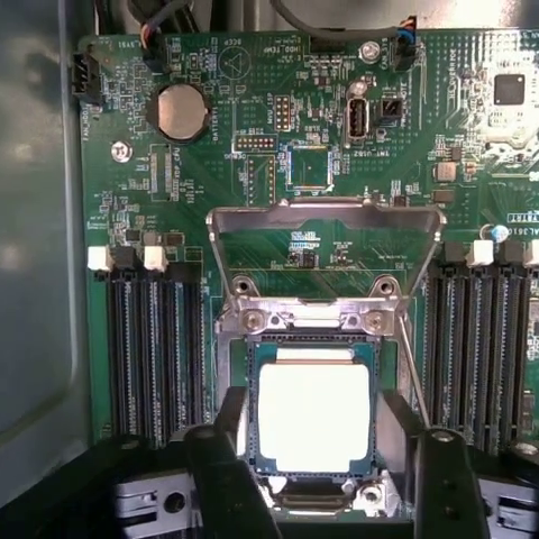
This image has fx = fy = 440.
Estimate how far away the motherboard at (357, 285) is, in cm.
16.7
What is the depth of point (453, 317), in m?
0.167
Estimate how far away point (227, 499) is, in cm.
7.8
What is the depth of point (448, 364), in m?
0.169
